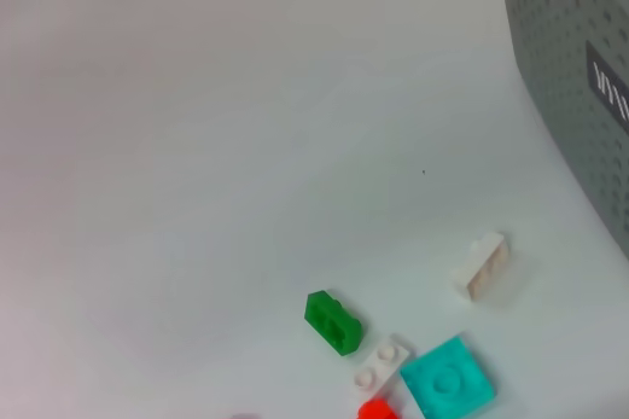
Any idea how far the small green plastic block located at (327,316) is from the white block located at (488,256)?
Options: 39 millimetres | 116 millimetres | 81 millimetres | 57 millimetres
81 millimetres
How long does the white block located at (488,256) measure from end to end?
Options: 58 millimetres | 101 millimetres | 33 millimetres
33 millimetres
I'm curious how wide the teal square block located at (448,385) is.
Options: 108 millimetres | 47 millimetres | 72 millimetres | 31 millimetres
31 millimetres
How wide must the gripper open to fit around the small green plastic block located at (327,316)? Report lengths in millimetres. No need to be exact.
16 millimetres
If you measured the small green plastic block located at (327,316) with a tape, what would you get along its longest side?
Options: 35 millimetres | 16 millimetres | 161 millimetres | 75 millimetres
35 millimetres
